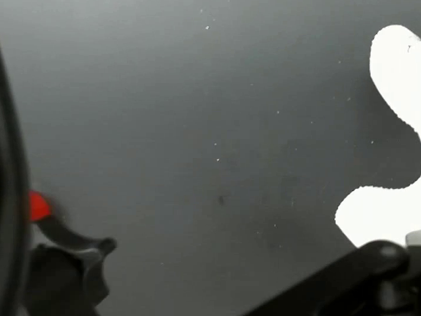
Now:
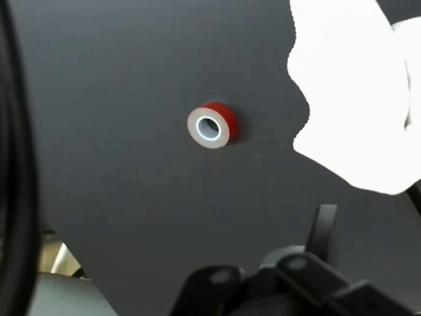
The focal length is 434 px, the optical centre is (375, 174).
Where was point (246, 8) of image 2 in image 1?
[68, 87]
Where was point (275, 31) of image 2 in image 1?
[102, 118]
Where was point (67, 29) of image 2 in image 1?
out of view
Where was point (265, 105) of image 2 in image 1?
[86, 201]
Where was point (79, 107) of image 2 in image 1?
out of view
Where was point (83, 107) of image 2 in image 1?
out of view
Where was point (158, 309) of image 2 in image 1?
out of view
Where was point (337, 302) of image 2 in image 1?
on the gripper
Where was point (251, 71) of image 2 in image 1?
[70, 159]
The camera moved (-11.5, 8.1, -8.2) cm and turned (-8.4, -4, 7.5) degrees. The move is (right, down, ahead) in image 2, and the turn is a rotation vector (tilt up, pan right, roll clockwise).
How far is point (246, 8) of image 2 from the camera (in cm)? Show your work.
Same point in image 1: (68, 87)
Lens distortion: small
Without the rotation = (68, 87) rotated by (8.4, 4, -7.5) degrees = (90, 63)
Shift in x = 90 - 246 = -156 px
Pixels from centre = 90 - 375 = -285 px
Depth = (focal length × move right - pixels from centre × move ahead) / shift = (434 × (-11.5) - (-285) × (-8.2)) / (-156) = (-4991 - 2337) / (-156) = -7328 / (-156) = 47.0 cm
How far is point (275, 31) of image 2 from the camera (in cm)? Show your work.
Same point in image 1: (102, 118)
Lens distortion: small
Without the rotation = (102, 118) rotated by (8.4, 4, -7.5) degrees = (128, 90)
Shift in x = 128 - 275 = -147 px
Pixels from centre = 128 - 375 = -247 px
Depth = (focal length × move right - pixels from centre × move ahead) / shift = (434 × (-11.5) - (-247) × (-8.2)) / (-147) = (-4991 - 2025.4) / (-147) = -7016.4 / (-147) = 47.7 cm
